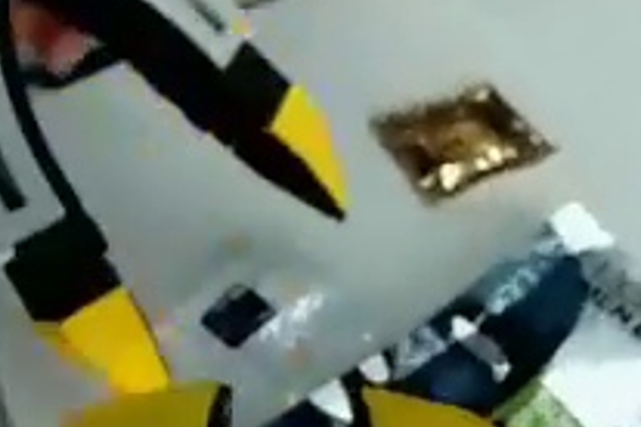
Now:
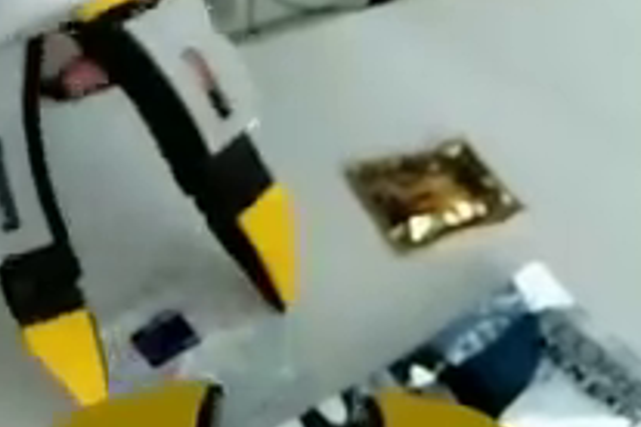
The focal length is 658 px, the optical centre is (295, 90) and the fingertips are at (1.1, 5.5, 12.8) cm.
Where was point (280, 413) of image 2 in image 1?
[322, 372]
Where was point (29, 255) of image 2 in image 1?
[42, 234]
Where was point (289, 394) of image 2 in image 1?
[332, 350]
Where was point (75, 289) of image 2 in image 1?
[104, 263]
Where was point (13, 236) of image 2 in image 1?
[20, 216]
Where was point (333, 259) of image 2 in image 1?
[366, 212]
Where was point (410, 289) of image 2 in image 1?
[445, 238]
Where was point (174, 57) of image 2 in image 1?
out of view
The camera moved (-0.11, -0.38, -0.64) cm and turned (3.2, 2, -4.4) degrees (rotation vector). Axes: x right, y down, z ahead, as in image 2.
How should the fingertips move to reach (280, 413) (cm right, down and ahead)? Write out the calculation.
Match in image 1: (322, 372)
Lens distortion: too large to triangulate
Depth ≈ 19.8 cm
Right of the camera ≈ -0.5 cm
Down from the camera ≈ 10.6 cm
Offset = (right, down, depth) - fingertips = (-0.5, 10.6, 19.8) - (1.1, 5.5, 12.8) = (-1.6, 5.1, 7.0) cm
Would closing now pinch that exact spot? no
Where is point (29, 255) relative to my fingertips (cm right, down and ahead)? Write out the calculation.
Match in image 1: (42, 234)
Lens distortion: too large to triangulate
Depth ≈ 17.4 cm
Right of the camera ≈ -7.7 cm
Down from the camera ≈ 4.7 cm
Offset = (right, down, depth) - fingertips = (-7.7, 4.7, 17.4) - (1.1, 5.5, 12.8) = (-8.8, -0.8, 4.6) cm
Would closing now pinch that exact spot? no
